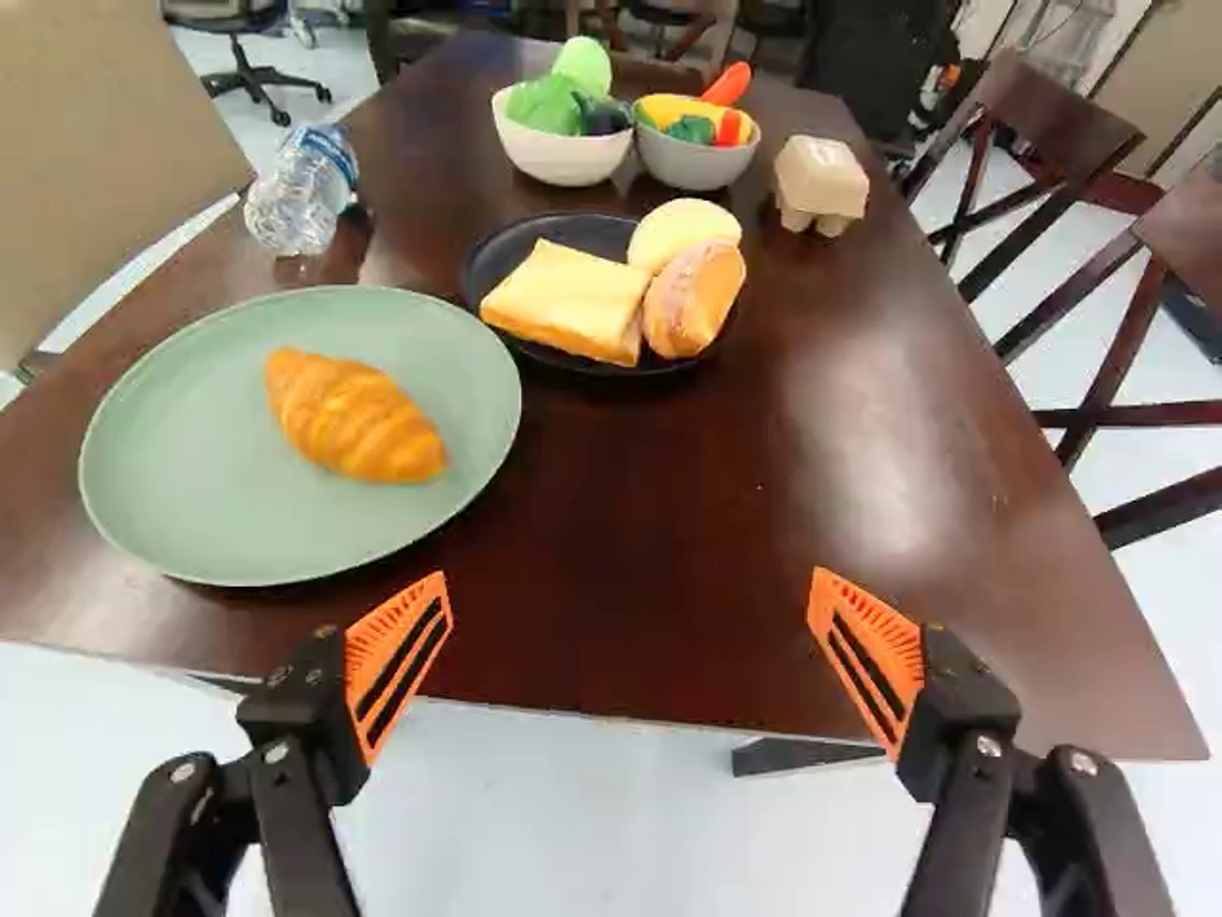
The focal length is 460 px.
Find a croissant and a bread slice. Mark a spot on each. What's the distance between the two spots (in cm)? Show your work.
Croissant: pixel (340, 411), depth ≈ 26.1 cm
Bread slice: pixel (569, 300), depth ≈ 35.8 cm
Gap across the image ≈ 15.6 cm
Depth gap = 35.8 - 26.1 = 9.7 cm
Straight-line distance = √(gap across the image² + depth gap²) = √(15.6² + 9.7²) = 18.4 cm
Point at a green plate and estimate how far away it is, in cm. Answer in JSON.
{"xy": [197, 486], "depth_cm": 26.2}
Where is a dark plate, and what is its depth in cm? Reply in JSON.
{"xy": [600, 234], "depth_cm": 48.3}
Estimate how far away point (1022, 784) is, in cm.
10.1
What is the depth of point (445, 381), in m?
0.332
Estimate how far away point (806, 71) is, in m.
2.467
